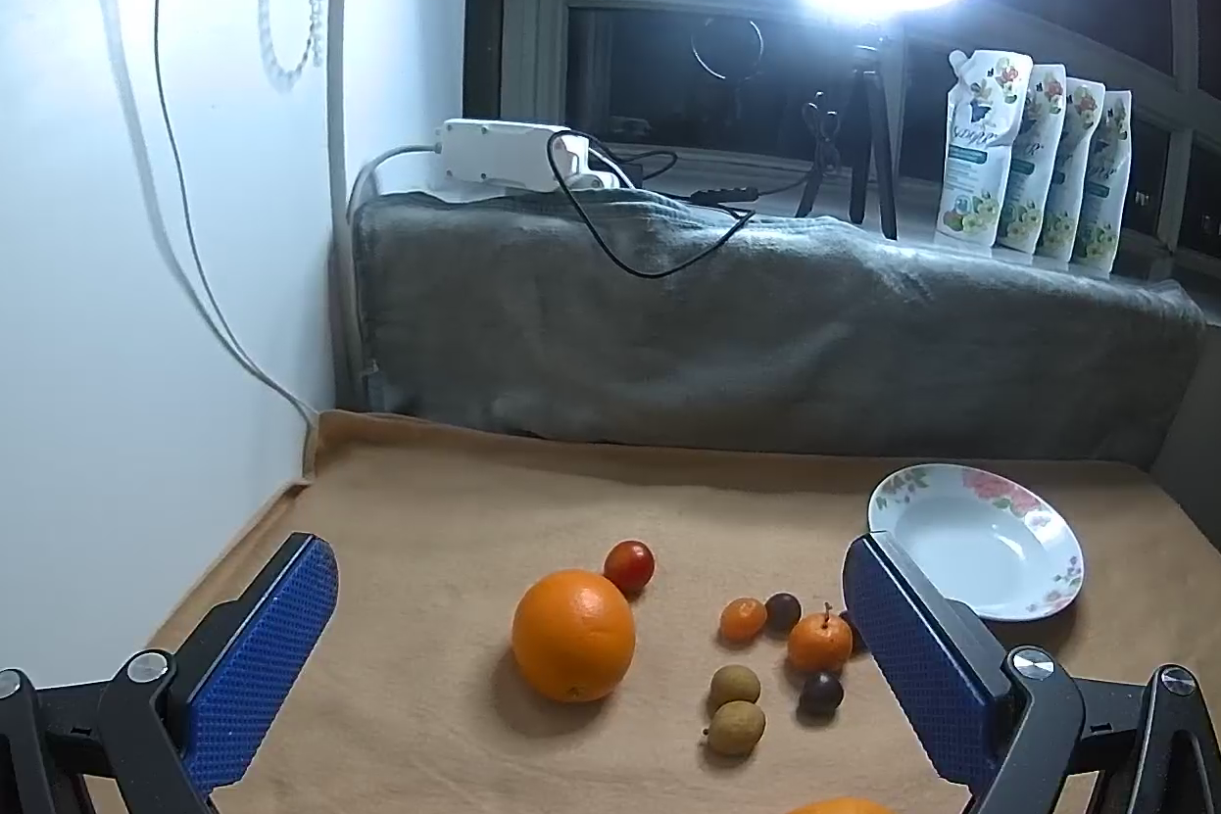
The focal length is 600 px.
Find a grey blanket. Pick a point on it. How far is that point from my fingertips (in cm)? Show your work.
Where the fingertips would meet: at (591, 518), depth ≈ 13.1 cm
Grey blanket: at (818, 336), depth ≈ 42.4 cm
Ahead = object depth − fingertip depth = 42.4 − 13.1 = 29.3 cm
Right of the fingertips ≈ 16.8 cm
Down from the fingertips ≈ -5.3 cm
Distance = √(ahead² + right² + down²) = √(29.3² + 16.8² + (-5.3)²) = 34.2 cm
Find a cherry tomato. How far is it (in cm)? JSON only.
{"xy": [628, 566], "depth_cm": 35.1}
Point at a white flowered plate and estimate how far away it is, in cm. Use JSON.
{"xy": [987, 540], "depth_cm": 37.7}
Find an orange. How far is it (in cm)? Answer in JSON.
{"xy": [573, 628], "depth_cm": 26.8}
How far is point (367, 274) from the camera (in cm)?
46.5
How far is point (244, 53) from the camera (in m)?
0.30
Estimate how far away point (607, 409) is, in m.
0.46
